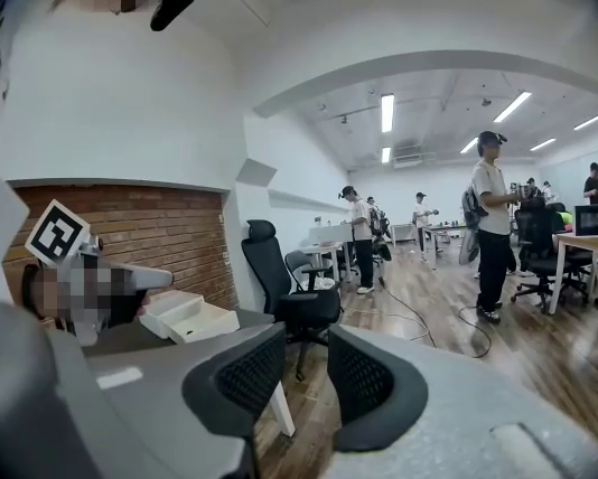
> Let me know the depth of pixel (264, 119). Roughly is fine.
approx. 135 centimetres
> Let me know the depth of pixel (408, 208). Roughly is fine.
approx. 443 centimetres
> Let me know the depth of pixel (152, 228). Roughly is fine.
approx. 83 centimetres
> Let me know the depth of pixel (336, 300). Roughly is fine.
approx. 122 centimetres
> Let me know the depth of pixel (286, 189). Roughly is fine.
approx. 200 centimetres
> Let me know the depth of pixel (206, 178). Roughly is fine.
approx. 105 centimetres
